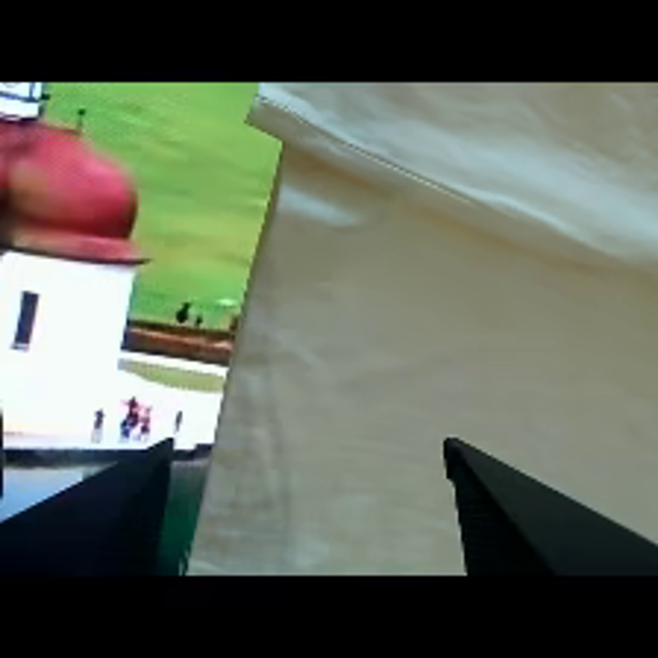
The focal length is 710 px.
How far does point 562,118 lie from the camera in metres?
0.349

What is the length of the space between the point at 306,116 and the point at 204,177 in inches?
2.18

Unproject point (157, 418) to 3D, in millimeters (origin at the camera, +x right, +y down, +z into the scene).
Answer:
(-65, 33, 304)

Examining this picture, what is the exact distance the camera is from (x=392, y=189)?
13.03 inches

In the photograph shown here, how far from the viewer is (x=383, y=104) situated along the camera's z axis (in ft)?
1.072

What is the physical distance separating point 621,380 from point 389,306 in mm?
132

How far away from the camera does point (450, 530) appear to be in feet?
1.136

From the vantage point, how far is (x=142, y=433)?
0.303 meters

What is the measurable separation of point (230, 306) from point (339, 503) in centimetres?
10.7

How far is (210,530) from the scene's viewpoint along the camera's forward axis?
1.049 ft

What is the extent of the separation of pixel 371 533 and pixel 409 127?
7.60 inches

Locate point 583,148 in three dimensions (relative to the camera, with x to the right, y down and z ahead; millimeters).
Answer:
(136, -97, 352)

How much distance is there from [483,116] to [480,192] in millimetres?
37

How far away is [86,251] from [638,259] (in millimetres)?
270

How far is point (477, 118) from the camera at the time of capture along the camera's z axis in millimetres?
339

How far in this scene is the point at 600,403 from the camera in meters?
0.363

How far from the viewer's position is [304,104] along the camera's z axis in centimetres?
31.3

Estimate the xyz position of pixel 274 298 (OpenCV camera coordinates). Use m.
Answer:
(-0.016, -0.020, 0.319)
